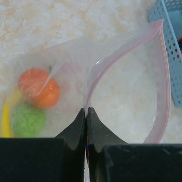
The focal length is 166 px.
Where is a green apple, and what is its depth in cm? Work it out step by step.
Location: (27, 119)
Endpoints: (10, 119), (46, 119)
Size in pixels = 46 − 10 = 36 px
Physical size ≈ 7.6 cm
Distance = focal length × physical size / size in pixels = 166 × 7.6 / 36 = 35.0 cm
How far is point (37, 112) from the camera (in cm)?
35.7
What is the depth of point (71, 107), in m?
0.392
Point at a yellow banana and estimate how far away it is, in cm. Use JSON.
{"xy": [5, 117], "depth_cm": 36.0}
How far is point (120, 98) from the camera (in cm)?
41.7
